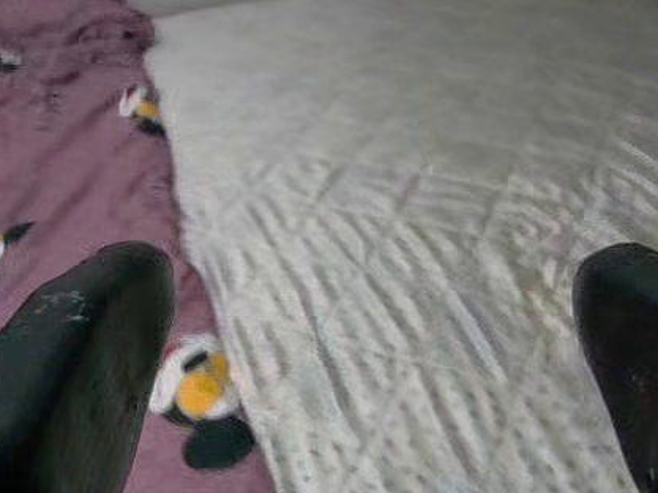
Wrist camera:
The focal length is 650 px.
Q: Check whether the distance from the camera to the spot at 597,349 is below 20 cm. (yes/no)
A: yes
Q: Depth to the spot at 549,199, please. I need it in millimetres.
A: 716 mm
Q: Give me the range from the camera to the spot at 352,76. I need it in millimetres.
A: 986 mm
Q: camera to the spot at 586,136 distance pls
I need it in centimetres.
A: 81.3 cm
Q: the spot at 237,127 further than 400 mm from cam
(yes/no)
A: yes
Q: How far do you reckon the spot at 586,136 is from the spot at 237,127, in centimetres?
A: 46.3 cm
